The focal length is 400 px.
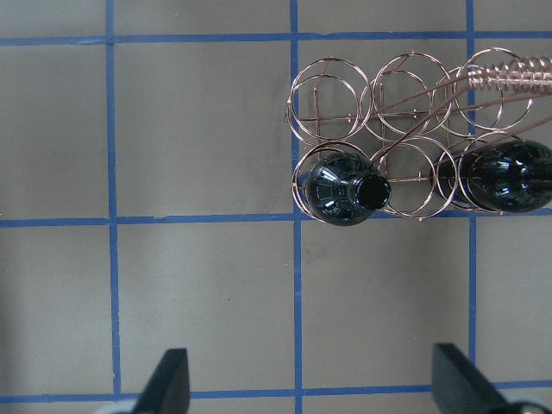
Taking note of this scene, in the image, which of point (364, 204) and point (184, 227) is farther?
point (184, 227)

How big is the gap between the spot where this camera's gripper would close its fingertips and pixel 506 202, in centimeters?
30.7

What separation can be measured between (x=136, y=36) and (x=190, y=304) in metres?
0.36

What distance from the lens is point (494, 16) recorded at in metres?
0.53

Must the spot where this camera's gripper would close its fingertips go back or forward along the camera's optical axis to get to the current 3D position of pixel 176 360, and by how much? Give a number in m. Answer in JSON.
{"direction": "back", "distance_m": 0.027}

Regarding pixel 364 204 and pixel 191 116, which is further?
pixel 191 116

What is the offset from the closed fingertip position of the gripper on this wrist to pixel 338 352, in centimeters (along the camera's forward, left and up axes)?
(38.2, -6.7, -14.1)

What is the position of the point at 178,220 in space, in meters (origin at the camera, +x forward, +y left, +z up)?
(0.532, 0.136, -0.021)

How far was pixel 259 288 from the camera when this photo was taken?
1.763 ft

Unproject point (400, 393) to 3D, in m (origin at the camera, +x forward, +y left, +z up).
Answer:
(0.546, -0.164, -0.260)

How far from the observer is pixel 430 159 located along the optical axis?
536mm

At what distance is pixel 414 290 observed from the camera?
21.31 inches

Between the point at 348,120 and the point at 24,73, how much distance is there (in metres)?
0.43

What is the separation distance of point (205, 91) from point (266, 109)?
3.28 inches

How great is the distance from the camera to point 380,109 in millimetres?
530

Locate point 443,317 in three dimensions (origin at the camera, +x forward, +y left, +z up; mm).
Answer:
(543, -222, -155)

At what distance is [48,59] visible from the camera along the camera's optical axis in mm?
522

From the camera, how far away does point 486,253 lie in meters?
0.54

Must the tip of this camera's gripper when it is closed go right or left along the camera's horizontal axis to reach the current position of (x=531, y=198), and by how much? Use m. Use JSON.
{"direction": "right", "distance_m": 0.220}

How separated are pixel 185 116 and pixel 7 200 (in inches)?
10.30

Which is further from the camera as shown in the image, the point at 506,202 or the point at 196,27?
the point at 196,27

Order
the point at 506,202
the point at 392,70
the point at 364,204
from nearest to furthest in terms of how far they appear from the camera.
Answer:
the point at 364,204 → the point at 506,202 → the point at 392,70

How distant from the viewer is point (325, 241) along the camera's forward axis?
53.7 centimetres

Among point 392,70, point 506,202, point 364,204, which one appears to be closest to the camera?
point 364,204

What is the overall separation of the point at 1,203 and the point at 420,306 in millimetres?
578

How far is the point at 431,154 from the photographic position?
21.06 inches

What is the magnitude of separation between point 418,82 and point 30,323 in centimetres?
61.2
